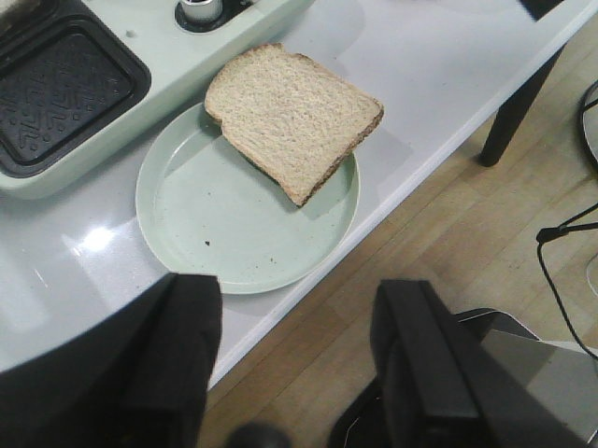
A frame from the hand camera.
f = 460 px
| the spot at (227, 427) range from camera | 104.9 cm |
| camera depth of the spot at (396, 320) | 9.5 cm |
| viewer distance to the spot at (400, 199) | 39.0 cm |
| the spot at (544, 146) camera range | 126.3 cm |
